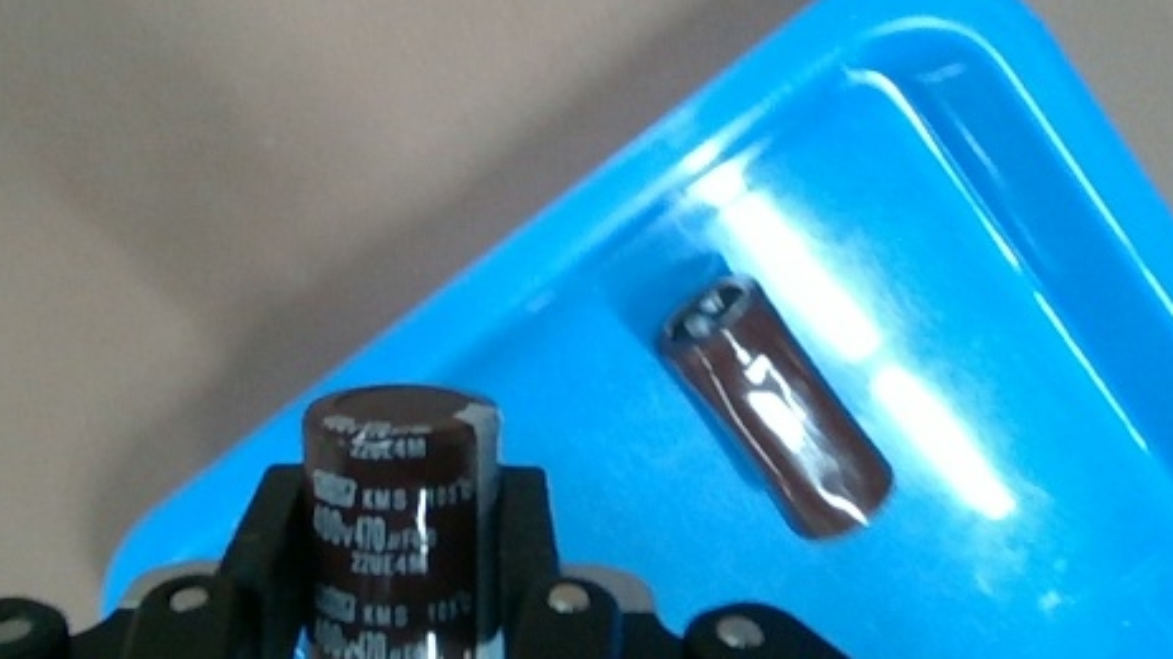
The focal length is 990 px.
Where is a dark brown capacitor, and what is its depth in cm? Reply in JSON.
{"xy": [728, 340], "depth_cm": 22.7}
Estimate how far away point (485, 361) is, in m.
0.252
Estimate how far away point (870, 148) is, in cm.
24.6
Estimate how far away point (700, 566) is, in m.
0.262
